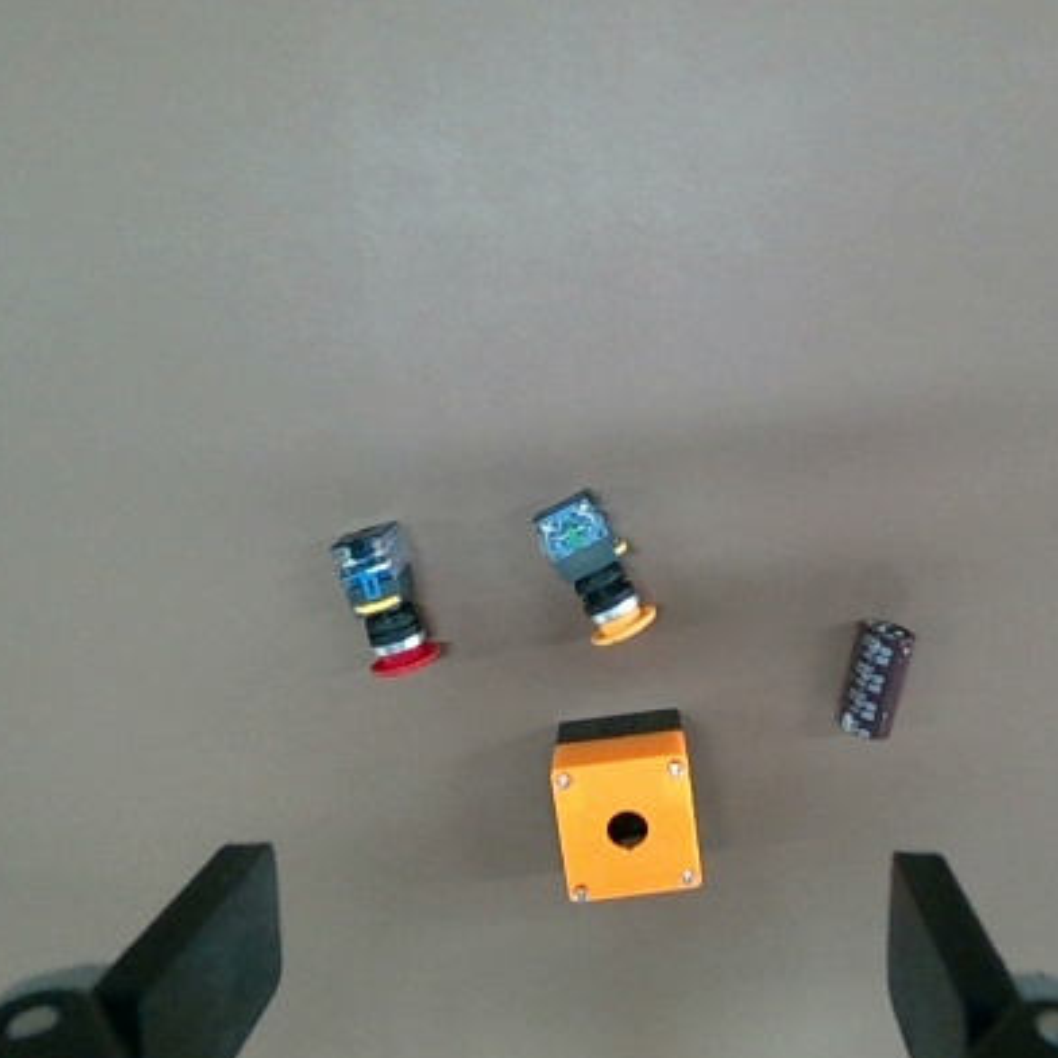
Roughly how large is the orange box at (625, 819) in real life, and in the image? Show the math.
Physical size ≈ 9.7 cm
Endpoints: (613, 716), (635, 895)
Apparent size = √((635 - 613)² + (895 - 716)²) = 180 px
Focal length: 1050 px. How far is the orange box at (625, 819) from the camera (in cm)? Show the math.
Distance from the camera = focal length · physical size / apparent size = 1050 · 9.7 / 180 = 56.6 cm
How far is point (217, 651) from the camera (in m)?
0.58
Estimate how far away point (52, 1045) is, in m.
0.11
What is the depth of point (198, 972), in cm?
12.4
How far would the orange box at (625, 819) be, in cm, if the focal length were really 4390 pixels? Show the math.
Distance from the camera = focal length · physical size / apparent size = 4390 · 9.7 / 180 = 236.6 cm
